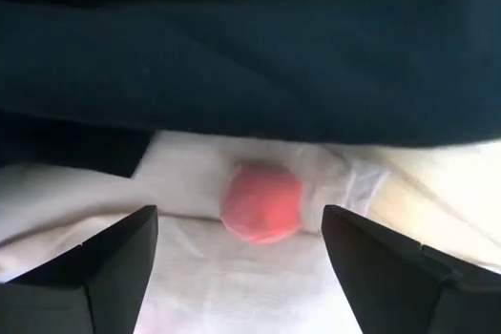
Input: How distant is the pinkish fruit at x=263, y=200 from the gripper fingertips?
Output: 0.8 centimetres
